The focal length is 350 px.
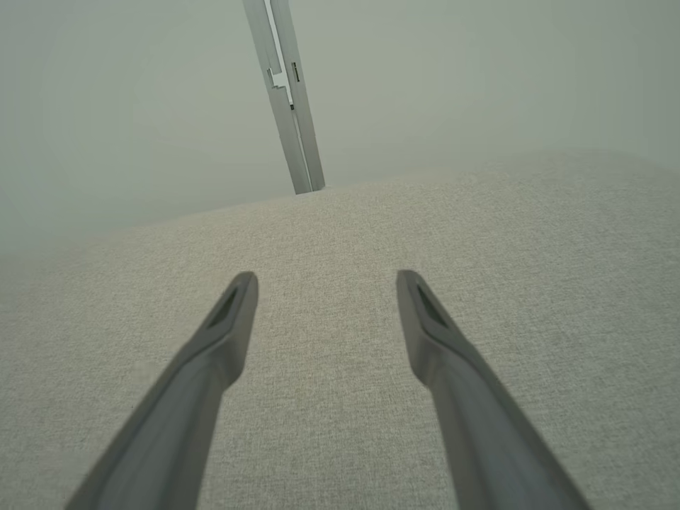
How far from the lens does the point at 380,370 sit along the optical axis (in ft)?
0.770

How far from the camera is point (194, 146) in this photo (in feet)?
2.329

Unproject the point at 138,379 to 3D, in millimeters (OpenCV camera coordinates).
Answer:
(-153, 95, 251)

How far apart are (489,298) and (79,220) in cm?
92.1

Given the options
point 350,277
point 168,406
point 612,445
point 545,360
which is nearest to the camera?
point 168,406

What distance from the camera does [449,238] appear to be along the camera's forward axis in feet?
1.095

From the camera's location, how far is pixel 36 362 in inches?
11.07

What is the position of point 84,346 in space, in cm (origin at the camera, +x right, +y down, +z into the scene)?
(-22.5, 8.1, 28.7)

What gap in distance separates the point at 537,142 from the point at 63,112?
0.977 metres

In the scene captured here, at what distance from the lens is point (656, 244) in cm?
29.4

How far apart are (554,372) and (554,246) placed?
0.423 ft

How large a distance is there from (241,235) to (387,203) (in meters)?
0.174

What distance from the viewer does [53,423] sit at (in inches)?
9.10

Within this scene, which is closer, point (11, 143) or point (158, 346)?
point (158, 346)

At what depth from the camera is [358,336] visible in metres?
0.258

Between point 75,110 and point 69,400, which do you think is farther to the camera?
point 75,110

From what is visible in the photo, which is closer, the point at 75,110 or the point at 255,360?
the point at 255,360

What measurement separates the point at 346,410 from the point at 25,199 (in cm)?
95.1

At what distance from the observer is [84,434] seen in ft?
0.728

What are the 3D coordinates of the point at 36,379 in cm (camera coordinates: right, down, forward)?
(-25.4, 10.5, 26.6)

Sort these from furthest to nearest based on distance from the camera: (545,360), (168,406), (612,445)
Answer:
(545,360)
(612,445)
(168,406)

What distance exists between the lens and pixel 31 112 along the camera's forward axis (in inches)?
25.40

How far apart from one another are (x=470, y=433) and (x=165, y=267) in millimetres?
371
